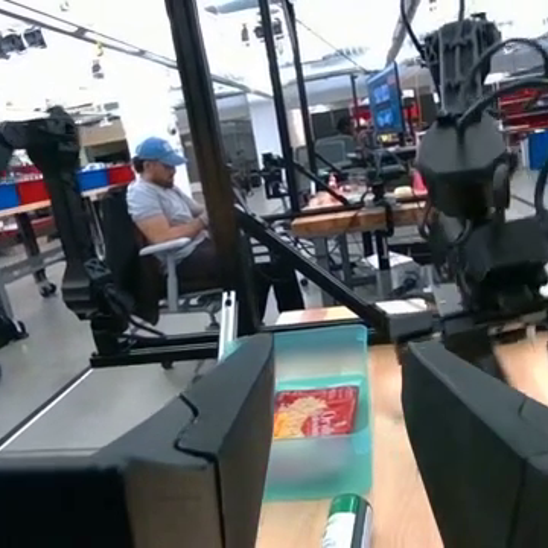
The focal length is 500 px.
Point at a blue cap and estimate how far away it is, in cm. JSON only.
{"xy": [160, 151], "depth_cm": 259.2}
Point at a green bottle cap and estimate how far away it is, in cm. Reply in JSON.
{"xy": [346, 504], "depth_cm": 40.6}
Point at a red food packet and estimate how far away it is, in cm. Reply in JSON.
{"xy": [312, 411], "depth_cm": 56.1}
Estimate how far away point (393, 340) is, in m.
0.73
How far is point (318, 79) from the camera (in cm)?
499.6
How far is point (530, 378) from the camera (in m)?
0.58
